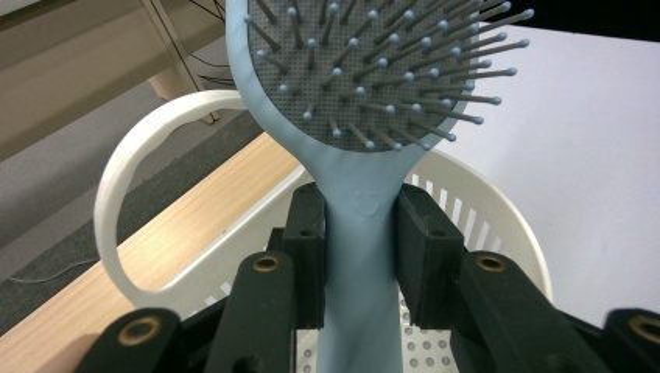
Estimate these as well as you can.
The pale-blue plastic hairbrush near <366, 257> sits 9.3 cm from the camera.
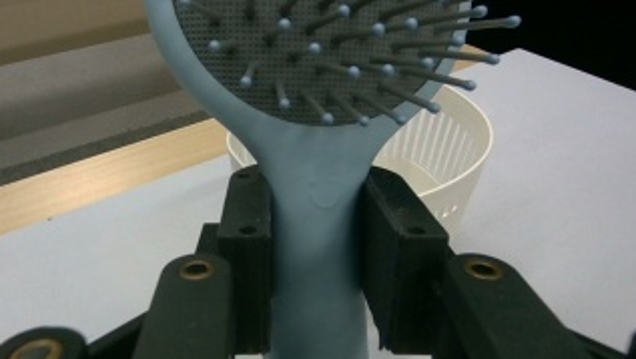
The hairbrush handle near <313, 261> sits 9.1 cm from the camera.
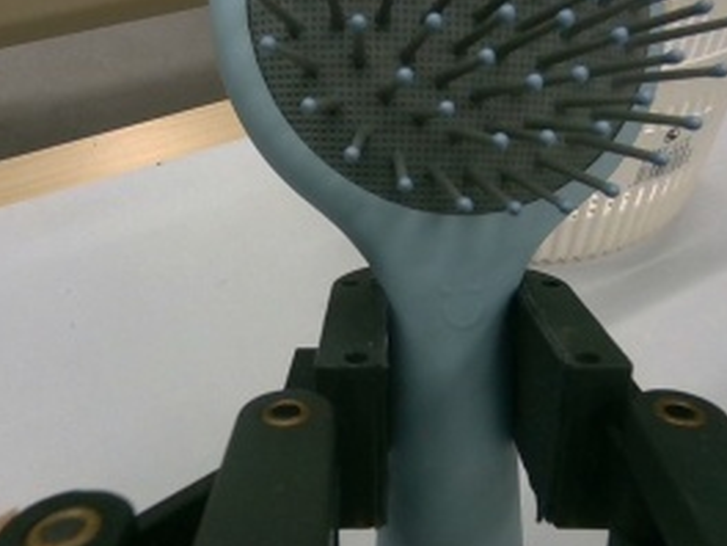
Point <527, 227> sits 8.5 cm from the camera.
